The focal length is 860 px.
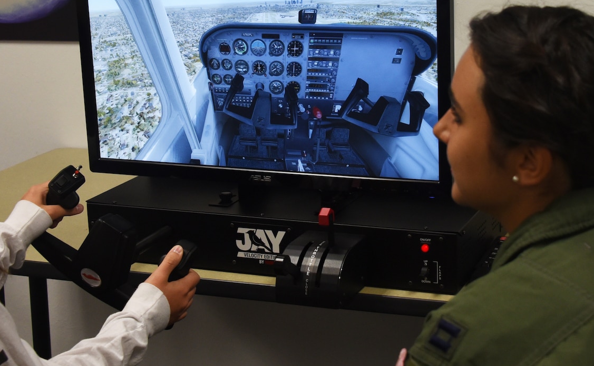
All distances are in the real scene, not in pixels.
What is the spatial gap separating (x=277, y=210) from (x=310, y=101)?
0.67 feet

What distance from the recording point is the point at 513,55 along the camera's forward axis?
864 millimetres

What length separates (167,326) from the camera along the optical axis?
1365 millimetres

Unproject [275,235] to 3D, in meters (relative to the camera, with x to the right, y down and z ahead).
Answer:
(-0.04, 0.09, 1.48)

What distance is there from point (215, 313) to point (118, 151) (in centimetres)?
72

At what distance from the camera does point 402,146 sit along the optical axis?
4.98 ft

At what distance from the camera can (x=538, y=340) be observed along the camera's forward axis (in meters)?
0.75

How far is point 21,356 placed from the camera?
1014mm

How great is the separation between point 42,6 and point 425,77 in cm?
117

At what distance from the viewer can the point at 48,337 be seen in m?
2.12

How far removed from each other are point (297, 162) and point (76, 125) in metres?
0.93

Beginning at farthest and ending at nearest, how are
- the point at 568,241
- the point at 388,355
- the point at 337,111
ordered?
the point at 388,355 → the point at 337,111 → the point at 568,241

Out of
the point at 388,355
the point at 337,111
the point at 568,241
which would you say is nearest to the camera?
the point at 568,241

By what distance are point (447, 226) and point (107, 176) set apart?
3.17 feet

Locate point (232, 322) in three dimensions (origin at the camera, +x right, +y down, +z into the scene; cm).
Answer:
(-17, 38, 229)

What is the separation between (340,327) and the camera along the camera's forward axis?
2204 mm

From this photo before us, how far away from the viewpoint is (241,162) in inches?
64.3

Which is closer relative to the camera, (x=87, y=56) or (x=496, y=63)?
(x=496, y=63)

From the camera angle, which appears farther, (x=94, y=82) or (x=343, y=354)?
(x=343, y=354)

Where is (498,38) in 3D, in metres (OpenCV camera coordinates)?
(0.21, -0.15, 0.89)

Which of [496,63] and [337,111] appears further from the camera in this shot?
[337,111]

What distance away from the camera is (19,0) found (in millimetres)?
2221

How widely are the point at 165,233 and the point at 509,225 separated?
74 centimetres
